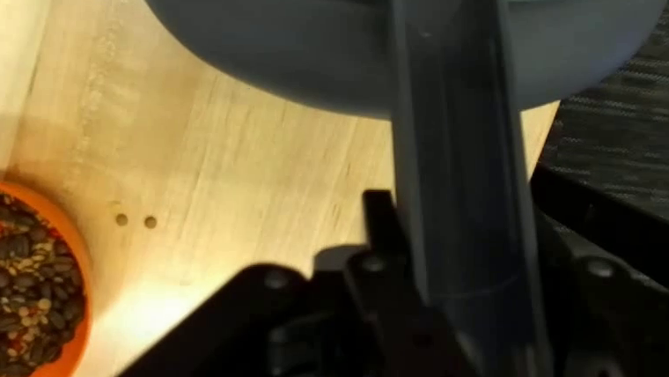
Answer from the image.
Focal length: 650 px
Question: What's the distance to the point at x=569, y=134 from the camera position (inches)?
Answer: The point at x=569, y=134 sits about 57.1 in away.

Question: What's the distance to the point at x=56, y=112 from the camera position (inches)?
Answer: The point at x=56, y=112 sits about 12.9 in away.

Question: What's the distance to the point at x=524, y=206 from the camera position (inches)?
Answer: The point at x=524, y=206 sits about 5.4 in away.

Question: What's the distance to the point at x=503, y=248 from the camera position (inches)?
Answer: The point at x=503, y=248 sits about 5.5 in away.

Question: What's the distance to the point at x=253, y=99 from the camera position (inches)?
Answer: The point at x=253, y=99 sits about 13.3 in away.

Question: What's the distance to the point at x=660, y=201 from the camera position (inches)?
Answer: The point at x=660, y=201 sits about 59.2 in away.

